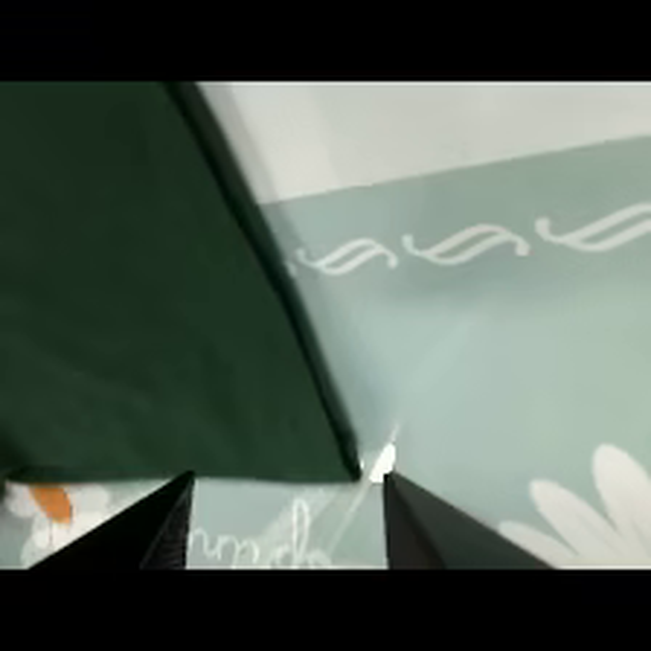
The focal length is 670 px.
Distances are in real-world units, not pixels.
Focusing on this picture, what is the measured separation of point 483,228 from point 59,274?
18.2 centimetres

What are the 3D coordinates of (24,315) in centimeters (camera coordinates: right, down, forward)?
(-12.1, -2.2, 31.2)

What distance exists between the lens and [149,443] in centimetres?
31.1

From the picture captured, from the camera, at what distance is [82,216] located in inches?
10.03

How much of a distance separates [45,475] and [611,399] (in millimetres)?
315

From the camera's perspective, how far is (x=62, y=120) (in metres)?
0.234

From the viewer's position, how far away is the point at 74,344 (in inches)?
11.91

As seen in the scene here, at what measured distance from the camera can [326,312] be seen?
0.214 m

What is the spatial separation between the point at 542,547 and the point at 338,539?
0.083 meters

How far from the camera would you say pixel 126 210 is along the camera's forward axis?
0.240 metres

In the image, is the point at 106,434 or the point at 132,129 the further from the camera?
the point at 106,434

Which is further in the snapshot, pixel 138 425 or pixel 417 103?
pixel 138 425

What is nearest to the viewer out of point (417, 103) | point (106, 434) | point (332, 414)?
point (417, 103)

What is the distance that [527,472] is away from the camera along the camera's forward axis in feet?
0.661

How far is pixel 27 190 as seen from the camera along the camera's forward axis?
0.264 meters

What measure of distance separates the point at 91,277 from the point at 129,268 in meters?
0.024

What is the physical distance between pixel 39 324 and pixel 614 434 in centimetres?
24.3

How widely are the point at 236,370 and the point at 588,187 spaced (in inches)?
5.43

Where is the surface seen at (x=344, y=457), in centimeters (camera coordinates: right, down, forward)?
(2.3, 3.5, 24.3)

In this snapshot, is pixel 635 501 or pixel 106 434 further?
pixel 106 434

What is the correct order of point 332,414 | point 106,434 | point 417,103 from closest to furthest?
point 417,103
point 332,414
point 106,434

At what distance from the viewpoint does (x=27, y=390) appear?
1.144 feet

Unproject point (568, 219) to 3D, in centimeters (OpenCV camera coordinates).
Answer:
(6.9, -3.4, 16.1)
